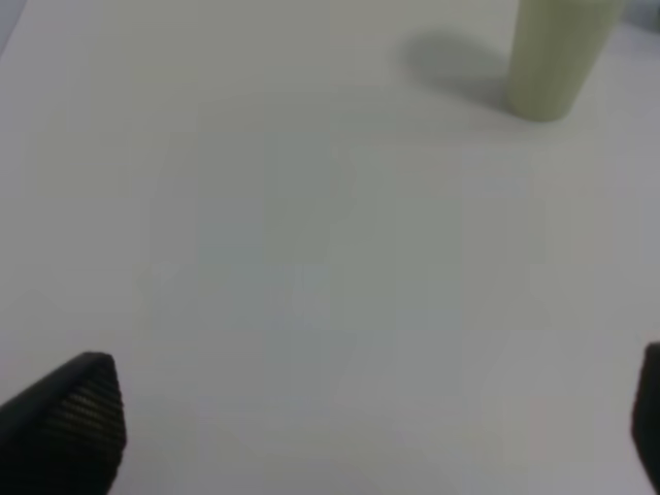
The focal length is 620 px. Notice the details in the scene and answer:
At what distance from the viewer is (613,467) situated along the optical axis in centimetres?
30.2

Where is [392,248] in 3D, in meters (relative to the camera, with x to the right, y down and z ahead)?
(0.034, -0.002, 0.380)

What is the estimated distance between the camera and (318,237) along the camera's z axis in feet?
1.261

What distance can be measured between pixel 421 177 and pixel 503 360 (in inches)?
5.34

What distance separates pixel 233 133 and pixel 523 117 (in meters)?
0.202

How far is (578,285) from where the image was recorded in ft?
1.192

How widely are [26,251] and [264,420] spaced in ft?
0.600

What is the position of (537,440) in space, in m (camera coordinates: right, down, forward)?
(0.099, 0.093, 0.309)

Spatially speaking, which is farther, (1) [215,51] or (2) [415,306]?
(1) [215,51]

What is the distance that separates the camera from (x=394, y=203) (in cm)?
40.0

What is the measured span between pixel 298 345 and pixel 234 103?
20.2 centimetres

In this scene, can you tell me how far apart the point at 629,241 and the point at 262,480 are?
25.4 cm

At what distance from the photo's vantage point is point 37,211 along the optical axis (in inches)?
15.61

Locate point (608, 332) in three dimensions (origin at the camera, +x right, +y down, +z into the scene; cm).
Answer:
(15.0, 4.4, 34.6)

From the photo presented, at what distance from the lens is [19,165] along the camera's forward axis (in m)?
0.420

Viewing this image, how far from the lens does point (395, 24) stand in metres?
0.507

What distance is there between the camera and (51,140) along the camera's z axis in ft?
1.421

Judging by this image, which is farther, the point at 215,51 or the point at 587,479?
the point at 215,51

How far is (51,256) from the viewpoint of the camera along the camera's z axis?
14.76 inches

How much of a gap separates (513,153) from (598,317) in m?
0.128
